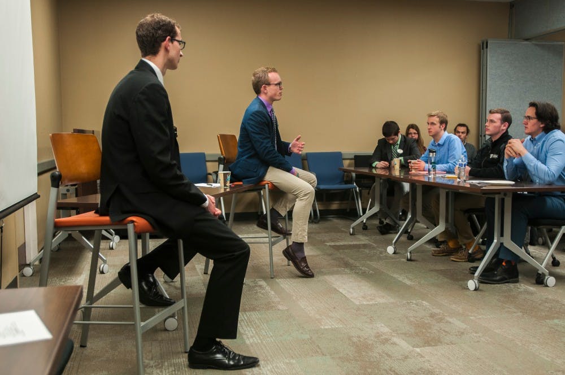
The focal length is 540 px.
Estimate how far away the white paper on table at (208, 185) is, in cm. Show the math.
Edge pixels: (194, 185), (220, 185)
Real size ≈ 16.6 cm
Apparent size = 220 - 194 = 26 px
Depth = focal length · real size / apparent size = 540 · 16.6 / 26 = 344.8 cm
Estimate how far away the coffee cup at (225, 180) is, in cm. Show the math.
Edge pixels: (224, 171), (224, 188)
Real size ≈ 11.3 cm
Apparent size = 188 - 171 = 17 px
Depth = focal length · real size / apparent size = 540 · 11.3 / 17 = 358.9 cm
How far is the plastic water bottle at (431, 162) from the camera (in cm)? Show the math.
Edge pixels: (432, 149), (432, 175)
Real size ≈ 23.5 cm
Apparent size = 175 - 149 = 26 px
Depth = focal length · real size / apparent size = 540 · 23.5 / 26 = 488.1 cm
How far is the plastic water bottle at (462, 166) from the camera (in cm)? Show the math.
Edge pixels: (462, 154), (460, 180)
Real size ≈ 20.7 cm
Apparent size = √((462 - 460)² + (180 - 154)²) = 26 px
Depth = focal length · real size / apparent size = 540 · 20.7 / 26 = 429.9 cm
